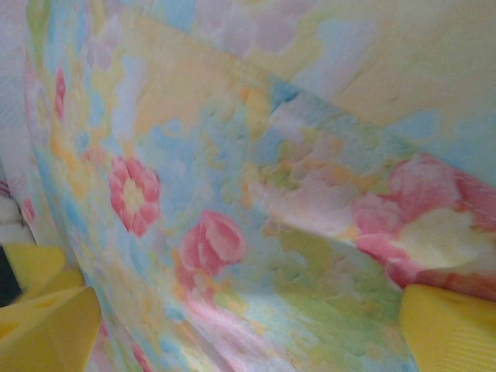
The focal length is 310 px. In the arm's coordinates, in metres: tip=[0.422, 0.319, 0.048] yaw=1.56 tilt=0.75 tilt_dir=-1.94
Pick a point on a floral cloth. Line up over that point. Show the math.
Floral cloth: pixel (211, 187)
Where the gripper would land: (303, 264)
Error right in the picture ≈ -0.049 m
Error up in the picture ≈ 0.023 m
Picture right, in the arm's axes = (cos(yaw), sin(yaw)) = (cos(1.56), sin(1.56)) = (0.011, 1.000)
Picture up, in the arm's axes = (-sin(yaw), cos(yaw)) = (-1.000, 0.011)
Move = error right × picture right + error up × picture up = -0.049 × (0.011, 1.000) + 0.023 × (-1.000, 0.011) = (-0.024, -0.049) m
Target = tip + move = (0.422, 0.319) + (-0.024, -0.049) = (0.398, 0.270) m
Distance to move = √((-0.024)² + (-0.049)²) = 0.055 m
Already lined up (within 0.02 m)? 0.055 ≥ 0.02, so no
